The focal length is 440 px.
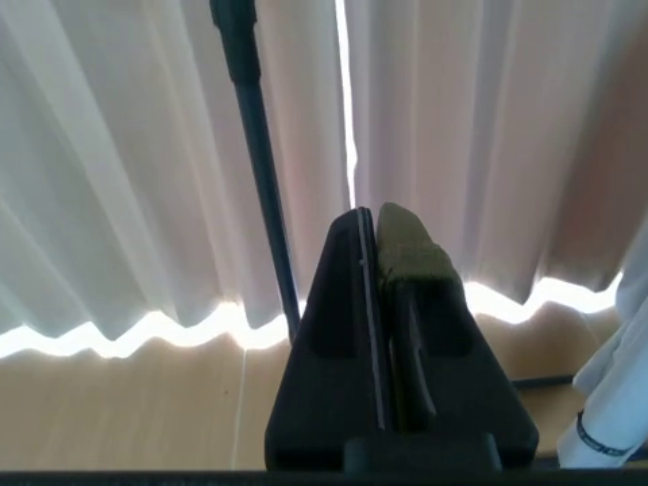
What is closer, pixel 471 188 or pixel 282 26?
pixel 282 26

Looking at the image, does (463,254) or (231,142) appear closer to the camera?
(231,142)

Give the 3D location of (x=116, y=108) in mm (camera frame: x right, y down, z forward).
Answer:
(-323, -209, 692)

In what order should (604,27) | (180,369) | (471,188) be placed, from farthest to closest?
(180,369) > (471,188) > (604,27)

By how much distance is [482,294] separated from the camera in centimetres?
103.2

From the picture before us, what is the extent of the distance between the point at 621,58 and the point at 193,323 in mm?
985

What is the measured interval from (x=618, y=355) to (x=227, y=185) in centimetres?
62.7

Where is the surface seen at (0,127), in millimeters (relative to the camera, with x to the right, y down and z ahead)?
(-508, -181, 700)

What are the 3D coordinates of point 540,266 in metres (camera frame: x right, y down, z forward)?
(0.477, 0.052, 0.953)

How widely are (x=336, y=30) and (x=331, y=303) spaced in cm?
60.6

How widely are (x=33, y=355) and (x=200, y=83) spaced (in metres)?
0.841

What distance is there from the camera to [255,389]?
0.963 metres

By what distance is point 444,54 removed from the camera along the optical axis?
65.6cm

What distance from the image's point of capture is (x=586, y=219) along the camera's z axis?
868 millimetres

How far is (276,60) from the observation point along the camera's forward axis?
0.666 m

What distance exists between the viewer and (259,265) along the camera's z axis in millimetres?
915

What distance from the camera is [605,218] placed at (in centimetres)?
86.4

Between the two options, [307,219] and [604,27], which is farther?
[307,219]

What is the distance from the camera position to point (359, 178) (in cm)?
78.6

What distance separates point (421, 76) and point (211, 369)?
758 mm

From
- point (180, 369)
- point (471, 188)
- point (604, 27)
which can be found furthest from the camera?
point (180, 369)

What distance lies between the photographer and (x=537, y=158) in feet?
2.552

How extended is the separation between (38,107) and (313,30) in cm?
44.8
